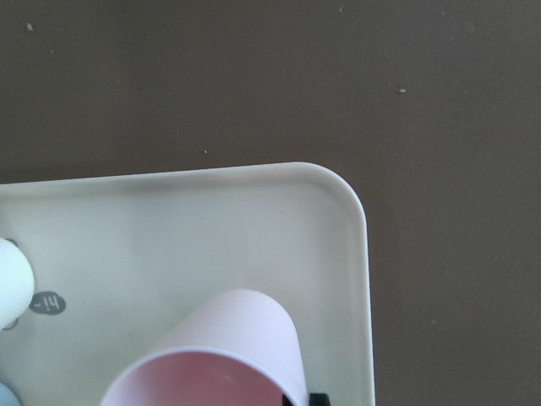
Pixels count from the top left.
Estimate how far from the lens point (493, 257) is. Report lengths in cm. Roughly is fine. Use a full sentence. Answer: The estimated depth of point (493, 257) from the camera is 20 centimetres.
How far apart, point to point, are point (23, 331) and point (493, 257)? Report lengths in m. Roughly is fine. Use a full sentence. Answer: The distance of point (23, 331) from point (493, 257) is about 0.29 metres.
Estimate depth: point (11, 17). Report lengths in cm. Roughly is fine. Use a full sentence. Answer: Point (11, 17) sits 23 centimetres from the camera.
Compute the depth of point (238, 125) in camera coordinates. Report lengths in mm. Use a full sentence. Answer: Point (238, 125) appears at a camera distance of 213 millimetres.
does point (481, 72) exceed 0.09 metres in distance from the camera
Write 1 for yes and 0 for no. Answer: 1
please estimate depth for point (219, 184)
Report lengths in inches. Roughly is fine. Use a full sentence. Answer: Along the camera's viewing axis, point (219, 184) is 9 inches out.
